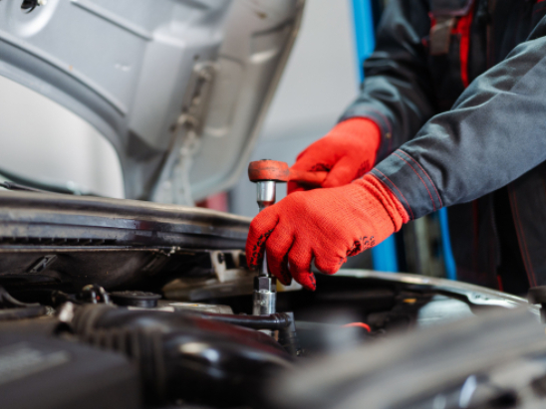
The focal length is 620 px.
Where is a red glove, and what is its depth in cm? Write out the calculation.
Location: (323, 228)
Endpoints: (247, 256), (399, 202)
Size in the image = sqrt((399 - 247)^2 + (256 - 202)^2) = 161 px
Actual size ≈ 16.1 cm
Depth = focal length * actual size / size in the image = 620 * 16.1 / 161 = 62.0 cm
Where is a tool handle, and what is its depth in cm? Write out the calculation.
Location: (282, 173)
Endpoints: (249, 168), (325, 178)
Size in the image = sqrt((325 - 249)^2 + (178 - 168)^2) = 77 px
Actual size ≈ 8.0 cm
Depth = focal length * actual size / size in the image = 620 * 8.0 / 77 = 64.4 cm
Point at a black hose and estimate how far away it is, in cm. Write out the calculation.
Location: (265, 324)
Endpoints: (196, 313), (296, 334)
Size in the image = sqrt((296 - 196)^2 + (334 - 313)^2) = 102 px
Actual size ≈ 9.3 cm
Depth = focal length * actual size / size in the image = 620 * 9.3 / 102 = 56.5 cm
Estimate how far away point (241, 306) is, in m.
0.743
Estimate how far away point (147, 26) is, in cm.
84.5
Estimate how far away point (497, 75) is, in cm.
66.3
